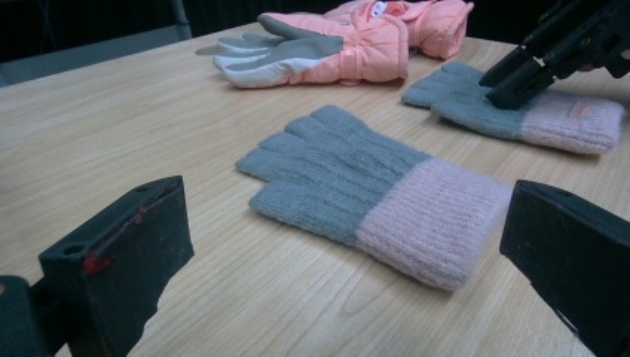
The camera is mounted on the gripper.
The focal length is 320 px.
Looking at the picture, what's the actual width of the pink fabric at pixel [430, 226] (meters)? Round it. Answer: 0.05 meters
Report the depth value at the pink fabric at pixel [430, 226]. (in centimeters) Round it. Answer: 15 centimeters
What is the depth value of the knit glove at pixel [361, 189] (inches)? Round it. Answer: 7 inches
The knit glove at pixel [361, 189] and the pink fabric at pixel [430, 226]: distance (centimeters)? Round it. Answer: 5 centimeters
